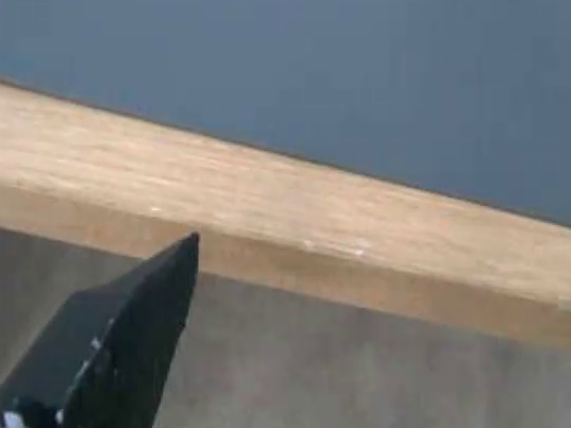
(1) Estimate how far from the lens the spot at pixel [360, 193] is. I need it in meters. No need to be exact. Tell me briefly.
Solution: It's roughly 0.21 m from the lens.
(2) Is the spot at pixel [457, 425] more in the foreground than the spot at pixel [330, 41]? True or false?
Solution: False
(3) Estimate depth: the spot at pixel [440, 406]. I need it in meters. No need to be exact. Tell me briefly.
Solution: I'd estimate 0.97 m.
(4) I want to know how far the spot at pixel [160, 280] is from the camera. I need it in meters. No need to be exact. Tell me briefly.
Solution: About 0.11 m from the camera.
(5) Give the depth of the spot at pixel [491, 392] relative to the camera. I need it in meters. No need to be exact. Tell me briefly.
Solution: 0.98 m or so.
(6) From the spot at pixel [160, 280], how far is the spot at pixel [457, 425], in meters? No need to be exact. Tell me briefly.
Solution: Around 0.96 m.
